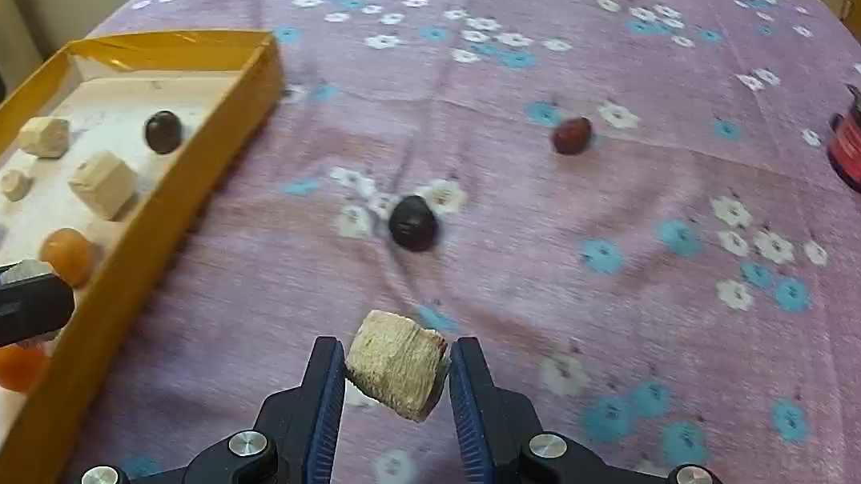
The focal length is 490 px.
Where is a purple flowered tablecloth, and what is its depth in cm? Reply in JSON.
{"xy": [555, 51], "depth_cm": 34.1}
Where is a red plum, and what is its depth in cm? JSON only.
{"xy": [573, 135], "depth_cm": 26.1}
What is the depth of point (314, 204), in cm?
24.6
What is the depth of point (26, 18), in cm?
154.8
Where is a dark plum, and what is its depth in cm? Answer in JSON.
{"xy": [412, 223], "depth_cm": 22.6}
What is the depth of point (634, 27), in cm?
36.8
